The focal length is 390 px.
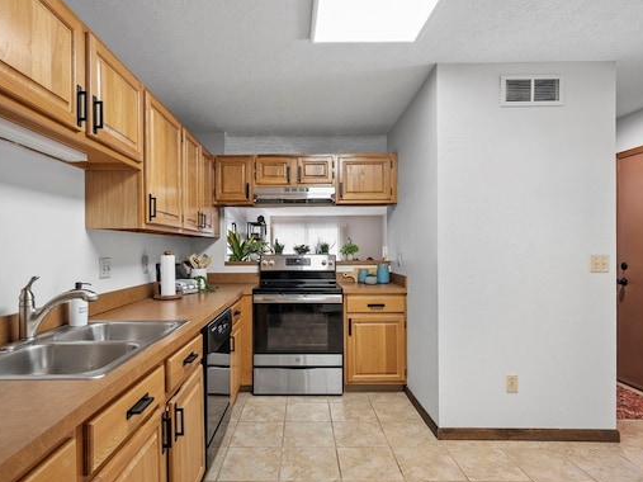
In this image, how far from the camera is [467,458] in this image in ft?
7.80

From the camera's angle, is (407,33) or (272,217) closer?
(407,33)

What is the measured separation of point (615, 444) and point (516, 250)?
1361 mm

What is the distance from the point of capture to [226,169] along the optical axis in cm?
377

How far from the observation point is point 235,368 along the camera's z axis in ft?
9.79

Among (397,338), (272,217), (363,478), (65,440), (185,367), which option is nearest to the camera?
(65,440)

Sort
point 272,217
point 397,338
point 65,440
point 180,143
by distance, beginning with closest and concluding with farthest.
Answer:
point 65,440
point 180,143
point 397,338
point 272,217

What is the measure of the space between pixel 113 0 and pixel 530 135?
2.55 metres

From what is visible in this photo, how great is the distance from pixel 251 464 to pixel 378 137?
3.27m

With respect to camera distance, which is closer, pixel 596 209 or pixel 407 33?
pixel 407 33

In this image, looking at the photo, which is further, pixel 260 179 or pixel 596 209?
pixel 260 179

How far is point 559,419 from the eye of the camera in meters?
2.66

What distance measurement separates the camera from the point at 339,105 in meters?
3.32

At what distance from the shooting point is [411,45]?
7.83ft

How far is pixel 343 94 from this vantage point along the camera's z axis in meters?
3.09

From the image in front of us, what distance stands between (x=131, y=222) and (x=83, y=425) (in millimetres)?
1314

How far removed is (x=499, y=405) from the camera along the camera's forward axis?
2653 millimetres

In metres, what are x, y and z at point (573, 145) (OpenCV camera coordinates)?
(1.63, -0.62, 2.70)

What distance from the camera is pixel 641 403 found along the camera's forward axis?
3279 millimetres

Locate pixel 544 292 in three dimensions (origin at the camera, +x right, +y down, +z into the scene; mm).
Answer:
(1450, 338, 2679)

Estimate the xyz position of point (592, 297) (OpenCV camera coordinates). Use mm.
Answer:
(1755, 369, 2685)

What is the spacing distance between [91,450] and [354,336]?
8.84 feet

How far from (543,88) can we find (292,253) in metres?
2.57
